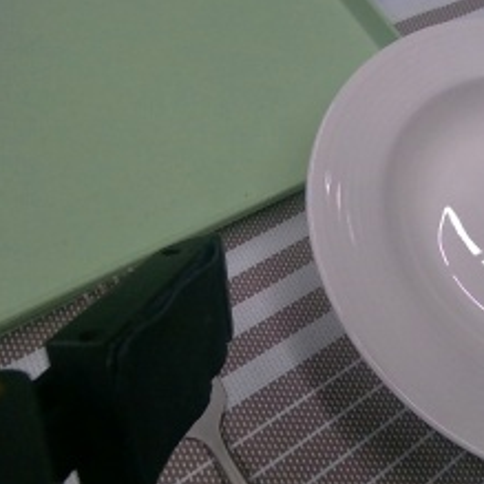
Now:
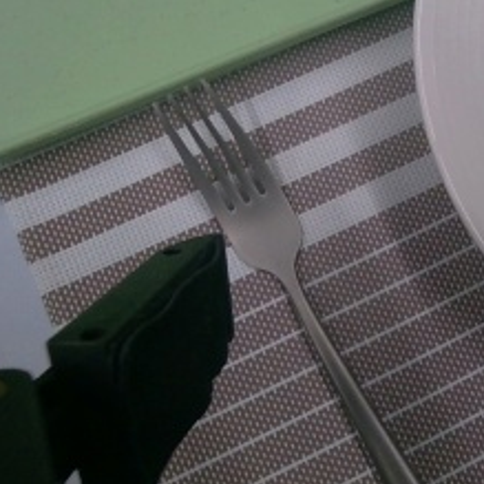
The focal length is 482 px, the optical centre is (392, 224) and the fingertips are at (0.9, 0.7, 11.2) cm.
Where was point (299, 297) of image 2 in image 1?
[226, 459]
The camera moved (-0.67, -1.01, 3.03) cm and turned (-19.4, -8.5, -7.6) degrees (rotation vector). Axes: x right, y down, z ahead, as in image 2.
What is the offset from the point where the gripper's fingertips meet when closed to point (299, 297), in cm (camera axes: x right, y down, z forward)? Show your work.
In image 1: (226, 459)
Lens distortion: small
Without the rotation = (226, 459) rotated by (19.4, 8.5, 7.6) degrees = (298, 259)
Shift in y = 259 - 297 = -38 px
Pixels from centre = 259 - 224 = 35 px
Depth = (focal length * move down - pixels from centre * move ahead) / shift = (482 * (-1.01) - 35 * 3.03) / (-38) = (-486.82 - 106.05) / (-38) = -592.87 / (-38) = 15.6 cm
Right of the camera = (x - centre x) * depth / focal length = (299 - 392) * 15.6 / 482 = -3.0 cm
Down from the camera = (y - centre y) * depth / focal length = (297 - 224) * 15.6 / 482 = 2.4 cm
Offset = (right, down, depth) - fingertips = (-3.0, 2.4, 15.6) - (0.9, 0.7, 11.2) = (-3.9, 1.7, 4.4) cm
Between the fingers? no
